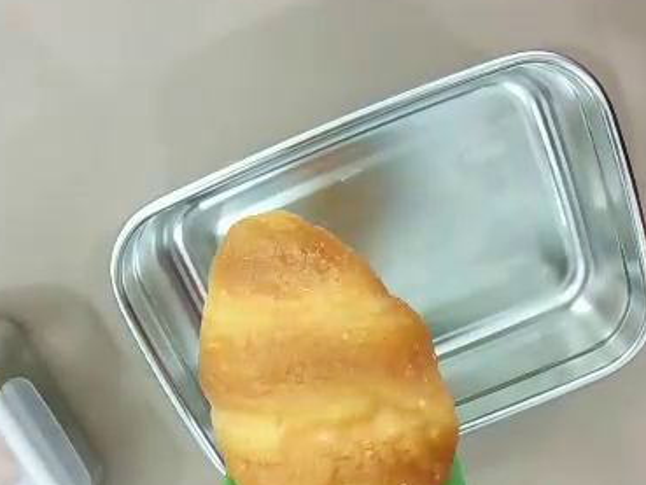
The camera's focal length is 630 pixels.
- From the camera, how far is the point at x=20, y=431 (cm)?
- About 22.9 cm from the camera.
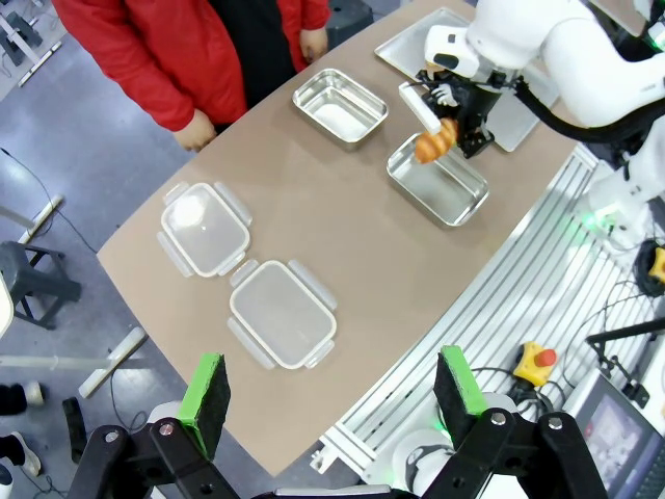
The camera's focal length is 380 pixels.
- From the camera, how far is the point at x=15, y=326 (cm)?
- About 157.8 cm from the camera.
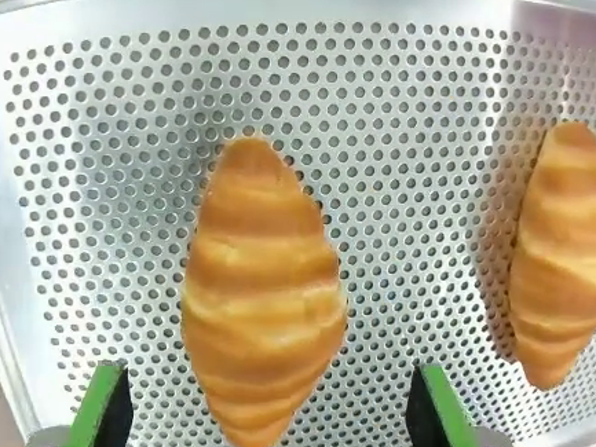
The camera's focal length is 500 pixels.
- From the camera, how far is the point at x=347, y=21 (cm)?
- About 19.9 cm from the camera.
